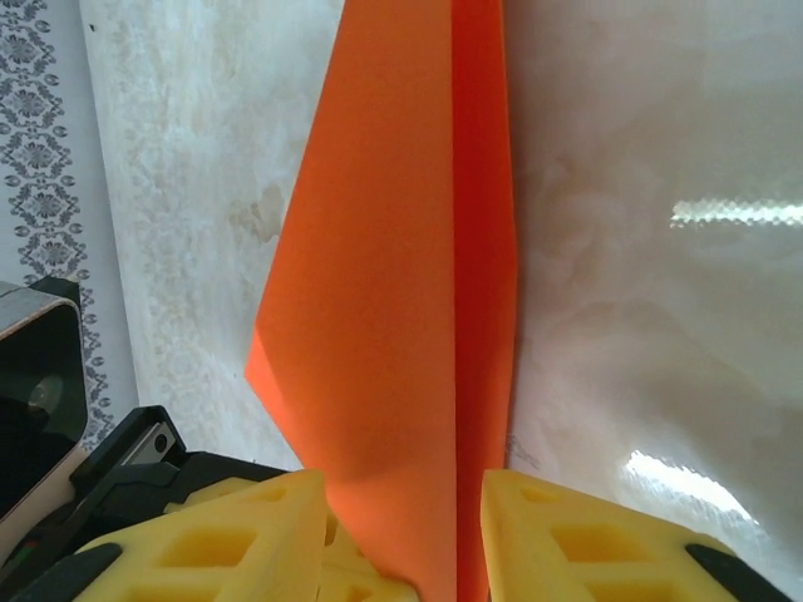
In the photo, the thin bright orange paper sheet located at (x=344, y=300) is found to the left of the gripper.
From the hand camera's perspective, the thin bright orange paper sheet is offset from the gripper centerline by 30 mm up.
